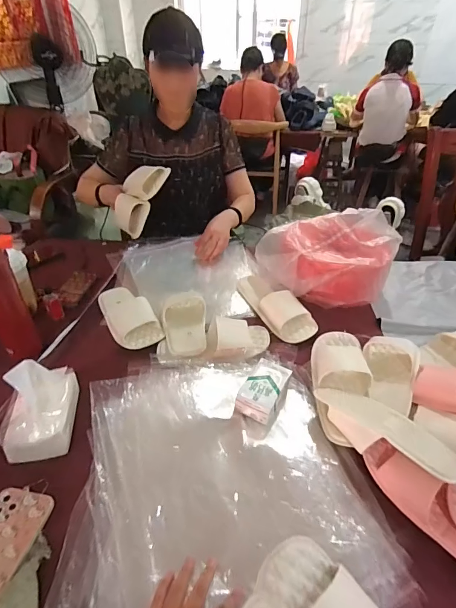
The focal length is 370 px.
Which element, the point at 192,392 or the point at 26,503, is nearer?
the point at 26,503

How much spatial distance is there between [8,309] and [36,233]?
42.37 inches

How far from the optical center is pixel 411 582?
440 millimetres

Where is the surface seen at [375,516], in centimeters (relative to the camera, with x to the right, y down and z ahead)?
(20.1, 29.0, 50.2)

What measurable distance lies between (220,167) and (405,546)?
1051 mm

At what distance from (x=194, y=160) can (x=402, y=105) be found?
1.530m

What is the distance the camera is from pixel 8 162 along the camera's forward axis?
5.297 feet

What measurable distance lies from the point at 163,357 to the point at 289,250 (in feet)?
1.286

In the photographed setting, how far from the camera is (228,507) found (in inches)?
20.23

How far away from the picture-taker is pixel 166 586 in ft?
1.417

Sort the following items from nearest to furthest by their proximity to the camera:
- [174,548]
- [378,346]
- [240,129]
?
[174,548]
[378,346]
[240,129]

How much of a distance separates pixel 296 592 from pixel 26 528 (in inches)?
14.05

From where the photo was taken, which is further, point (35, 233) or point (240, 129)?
point (240, 129)

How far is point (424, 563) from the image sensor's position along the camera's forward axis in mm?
453

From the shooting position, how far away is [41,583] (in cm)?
44.0

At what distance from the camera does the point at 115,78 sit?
7.487 ft

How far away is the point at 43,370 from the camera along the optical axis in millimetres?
594

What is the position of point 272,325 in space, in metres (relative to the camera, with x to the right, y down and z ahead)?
(0.096, 0.046, 0.791)

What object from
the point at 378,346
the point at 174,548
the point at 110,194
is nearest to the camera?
the point at 174,548

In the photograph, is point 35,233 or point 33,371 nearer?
point 33,371

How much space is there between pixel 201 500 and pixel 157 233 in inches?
34.26

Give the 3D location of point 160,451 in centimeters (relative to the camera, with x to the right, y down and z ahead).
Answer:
(-10.1, 22.2, 56.1)

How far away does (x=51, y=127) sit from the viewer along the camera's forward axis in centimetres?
164.4
